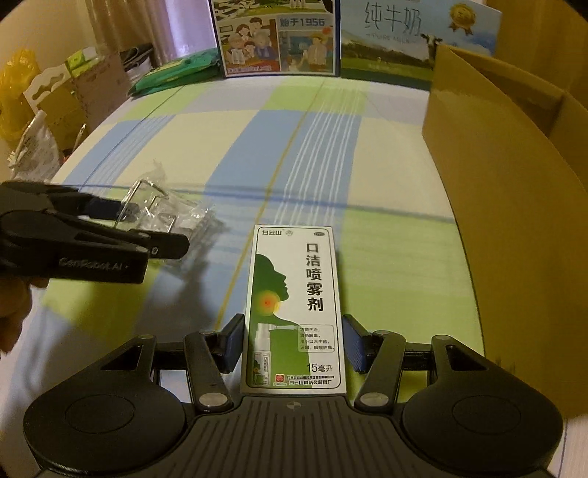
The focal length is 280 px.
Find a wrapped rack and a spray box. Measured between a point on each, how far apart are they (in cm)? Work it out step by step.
Wrapped rack: at (162, 213), depth ≈ 20.5 cm
Spray box: at (294, 313), depth ≈ 13.6 cm
Difference in the image plane ≈ 12.4 cm
Depth difference = 20.5 - 13.6 = 6.9 cm
Distance = √(difference in the image plane² + depth difference²) = √(12.4² + 6.9²) = 14.2 cm
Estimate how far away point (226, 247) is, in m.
0.228
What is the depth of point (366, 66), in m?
0.382
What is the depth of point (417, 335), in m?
0.173
